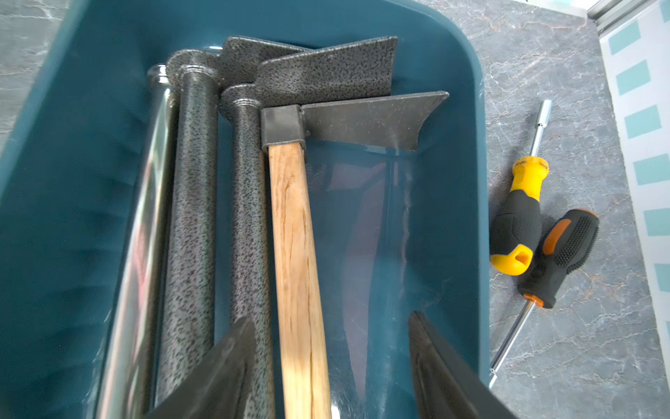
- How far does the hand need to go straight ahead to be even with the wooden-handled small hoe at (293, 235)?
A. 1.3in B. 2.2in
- B
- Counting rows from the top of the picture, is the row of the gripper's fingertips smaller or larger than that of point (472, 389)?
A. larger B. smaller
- B
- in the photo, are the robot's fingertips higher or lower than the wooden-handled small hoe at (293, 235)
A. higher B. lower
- B
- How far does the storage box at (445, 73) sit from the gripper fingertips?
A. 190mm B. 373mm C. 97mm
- A
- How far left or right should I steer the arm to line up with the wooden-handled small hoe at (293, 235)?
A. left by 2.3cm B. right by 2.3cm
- A
